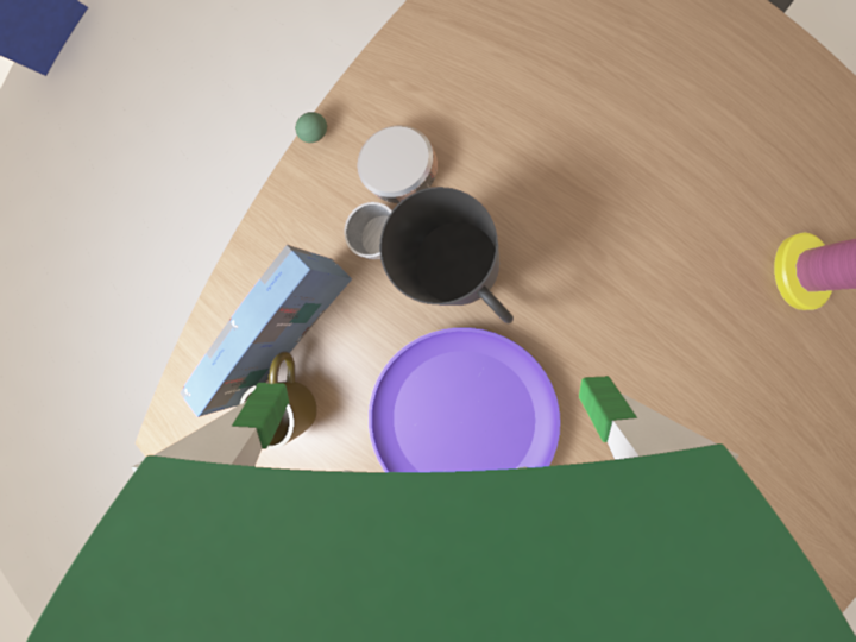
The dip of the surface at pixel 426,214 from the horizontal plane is 88°.
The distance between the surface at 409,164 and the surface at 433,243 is 0.089 m.
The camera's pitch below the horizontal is 78°.
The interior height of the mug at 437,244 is 0.113 m.
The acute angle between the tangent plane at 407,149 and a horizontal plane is 0°.
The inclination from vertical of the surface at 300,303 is 0°.
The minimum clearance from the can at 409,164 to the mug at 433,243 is 0.039 m.
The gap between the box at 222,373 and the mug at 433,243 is 0.071 m.
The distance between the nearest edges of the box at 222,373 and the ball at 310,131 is 0.146 m.
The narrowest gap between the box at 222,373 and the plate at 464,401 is 0.098 m.
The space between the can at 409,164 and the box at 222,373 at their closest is 0.088 m.
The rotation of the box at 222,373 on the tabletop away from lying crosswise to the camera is 46°.
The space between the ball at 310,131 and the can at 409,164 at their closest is 0.064 m.
